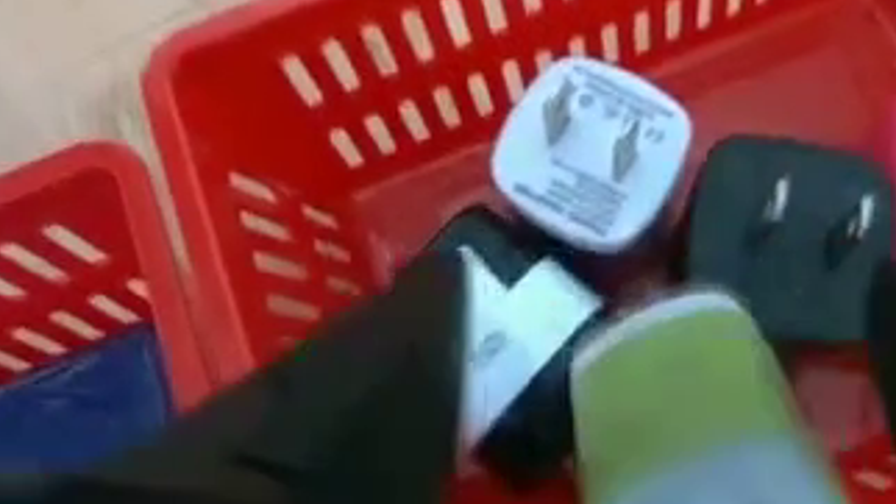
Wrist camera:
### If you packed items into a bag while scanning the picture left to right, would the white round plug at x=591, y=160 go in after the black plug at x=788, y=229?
no

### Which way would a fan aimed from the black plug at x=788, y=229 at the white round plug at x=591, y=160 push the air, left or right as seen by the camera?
left

